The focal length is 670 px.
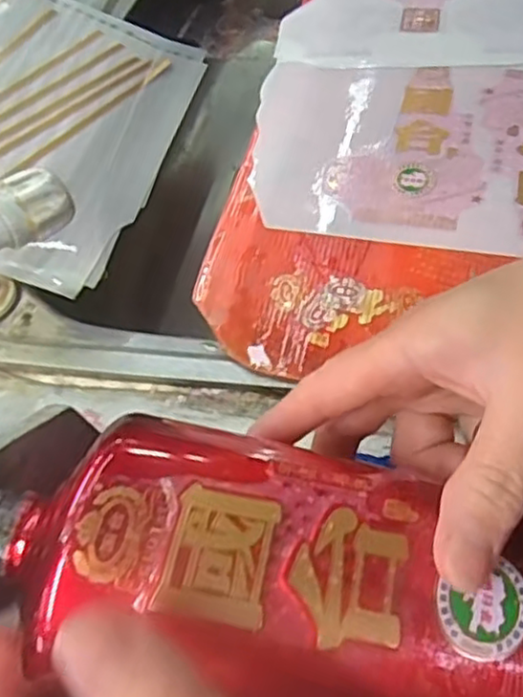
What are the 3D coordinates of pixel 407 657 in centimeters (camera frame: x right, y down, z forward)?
(4.0, 8.1, 18.9)

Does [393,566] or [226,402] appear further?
[226,402]

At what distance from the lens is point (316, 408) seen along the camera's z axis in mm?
241

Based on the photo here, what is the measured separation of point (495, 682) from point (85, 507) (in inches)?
4.70

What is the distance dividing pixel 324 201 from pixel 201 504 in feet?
0.795

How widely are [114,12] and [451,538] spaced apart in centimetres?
50.1

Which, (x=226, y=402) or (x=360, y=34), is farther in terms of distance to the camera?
(x=360, y=34)

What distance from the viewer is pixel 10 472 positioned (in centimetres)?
24.3

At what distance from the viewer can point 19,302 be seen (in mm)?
413

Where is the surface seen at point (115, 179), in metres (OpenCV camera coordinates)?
(-0.100, -0.120, 0.478)

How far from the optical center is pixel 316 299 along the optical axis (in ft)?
1.197

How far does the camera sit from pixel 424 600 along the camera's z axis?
19.2cm

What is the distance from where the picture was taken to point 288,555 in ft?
0.635

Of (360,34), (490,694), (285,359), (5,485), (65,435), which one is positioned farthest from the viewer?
(360,34)

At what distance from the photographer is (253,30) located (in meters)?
0.535

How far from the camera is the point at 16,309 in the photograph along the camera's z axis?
0.412 m

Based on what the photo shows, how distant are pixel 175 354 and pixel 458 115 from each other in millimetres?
234

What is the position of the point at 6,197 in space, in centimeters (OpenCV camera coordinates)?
(-13.4, -8.3, 37.7)

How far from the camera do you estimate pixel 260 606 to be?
0.189 m

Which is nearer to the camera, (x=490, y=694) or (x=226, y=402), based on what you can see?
(x=490, y=694)

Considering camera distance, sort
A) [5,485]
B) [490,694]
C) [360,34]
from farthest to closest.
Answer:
1. [360,34]
2. [5,485]
3. [490,694]

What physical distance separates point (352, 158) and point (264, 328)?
5.10 inches
